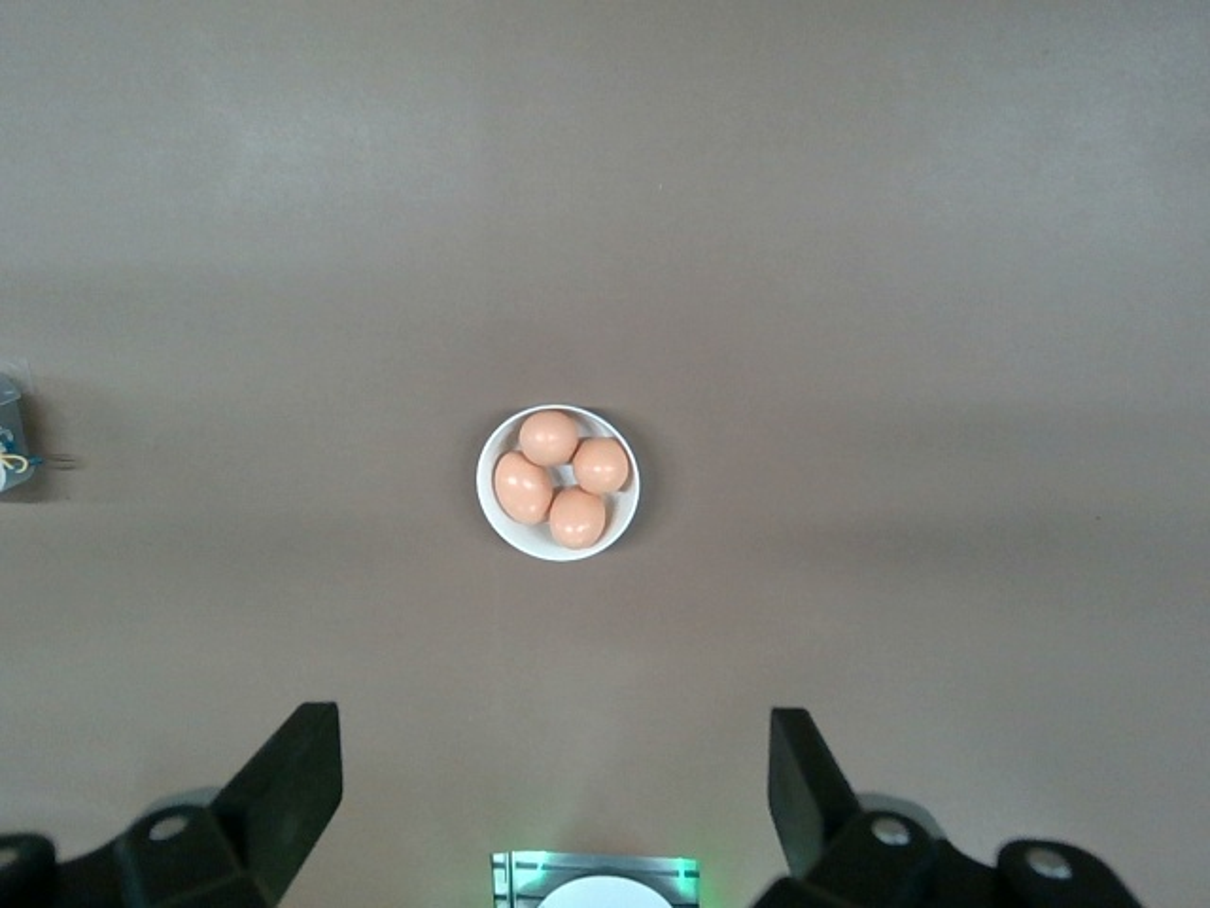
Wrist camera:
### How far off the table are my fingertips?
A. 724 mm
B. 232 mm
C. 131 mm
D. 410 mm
D. 410 mm

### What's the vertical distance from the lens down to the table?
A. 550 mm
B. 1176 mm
A. 550 mm

